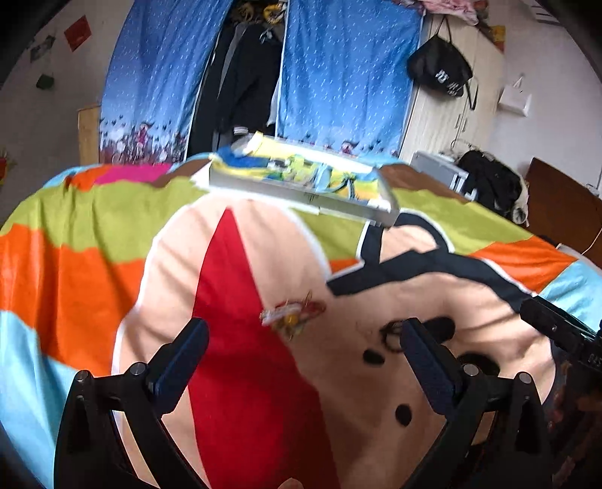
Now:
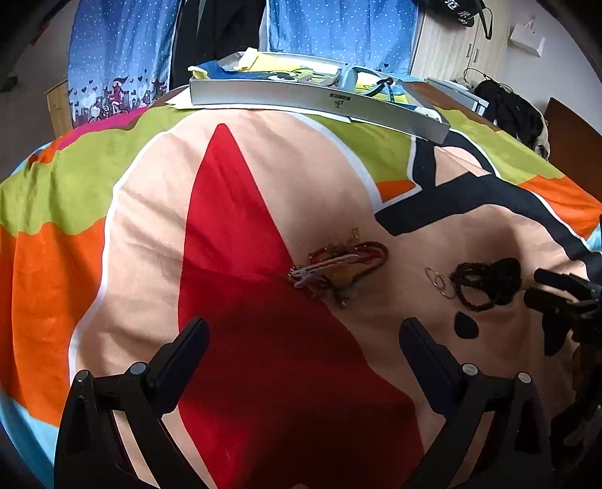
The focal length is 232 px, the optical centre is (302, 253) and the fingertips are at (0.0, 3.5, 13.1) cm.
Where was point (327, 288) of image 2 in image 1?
[283, 327]
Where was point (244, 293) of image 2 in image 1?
[231, 324]
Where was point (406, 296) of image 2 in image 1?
[337, 339]
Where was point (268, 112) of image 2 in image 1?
[261, 203]
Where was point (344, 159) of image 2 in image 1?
[307, 244]
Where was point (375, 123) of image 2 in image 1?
[337, 213]
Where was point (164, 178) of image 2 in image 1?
[187, 241]
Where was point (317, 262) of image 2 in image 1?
[279, 309]
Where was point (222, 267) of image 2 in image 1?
[219, 306]
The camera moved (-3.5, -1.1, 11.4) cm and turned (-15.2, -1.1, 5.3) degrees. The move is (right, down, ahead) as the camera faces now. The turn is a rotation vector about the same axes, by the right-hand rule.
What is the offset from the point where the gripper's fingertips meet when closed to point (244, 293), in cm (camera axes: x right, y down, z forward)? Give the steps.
Same point in image 1: (231, 324)
Lens distortion: too large to triangulate
Depth ~ 17.3 cm
Right of the camera ~ -4.5 cm
Down from the camera ~ 3.0 cm
From the fingertips = (right, down, depth) - fingertips = (-4.5, 3.0, 17.3) - (0.0, 3.5, 13.1) = (-4.5, -0.5, 4.2) cm
If I closed now, would that point be between the fingertips? no
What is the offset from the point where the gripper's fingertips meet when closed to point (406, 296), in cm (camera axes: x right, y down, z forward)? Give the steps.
Same point in image 1: (337, 339)
Lens distortion: too large to triangulate
Depth ~ 17.1 cm
Right of the camera ~ 8.4 cm
Down from the camera ~ 3.5 cm
From the fingertips = (right, down, depth) - fingertips = (8.4, 3.5, 17.1) - (0.0, 3.5, 13.1) = (8.4, 0.0, 4.0) cm
If I closed now, would that point be between the fingertips? no
